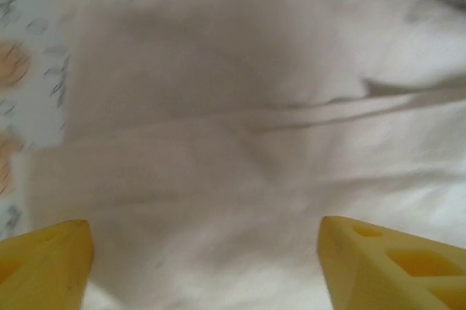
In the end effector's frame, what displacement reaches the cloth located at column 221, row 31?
Right 0.3 in, up 1.8 in, forward 2.2 in.

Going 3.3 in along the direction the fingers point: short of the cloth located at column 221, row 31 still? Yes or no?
No.

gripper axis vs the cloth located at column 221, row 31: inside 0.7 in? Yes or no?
No.

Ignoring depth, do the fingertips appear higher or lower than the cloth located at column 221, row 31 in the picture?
Lower.

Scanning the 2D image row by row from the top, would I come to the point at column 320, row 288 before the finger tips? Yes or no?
No.

